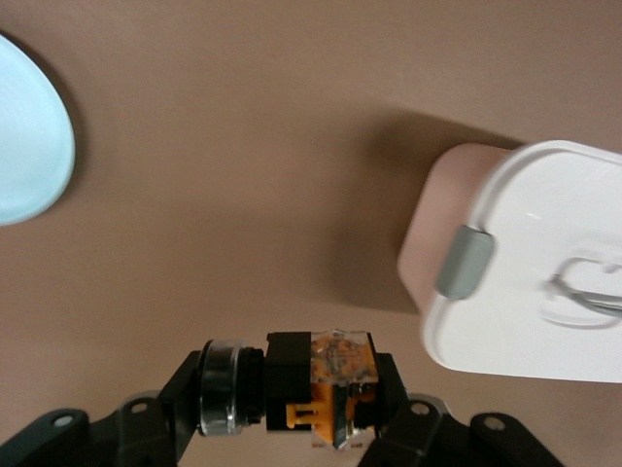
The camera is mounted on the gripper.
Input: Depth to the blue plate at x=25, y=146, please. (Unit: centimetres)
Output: around 35.7 centimetres
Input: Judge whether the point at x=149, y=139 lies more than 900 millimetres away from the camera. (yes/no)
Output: no
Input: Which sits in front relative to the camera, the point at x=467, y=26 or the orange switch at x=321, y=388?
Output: the orange switch at x=321, y=388
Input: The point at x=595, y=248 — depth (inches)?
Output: around 13.6 inches
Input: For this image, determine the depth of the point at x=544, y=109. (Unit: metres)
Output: around 0.445 metres
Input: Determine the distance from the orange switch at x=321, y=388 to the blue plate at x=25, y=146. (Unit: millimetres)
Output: around 387 millimetres
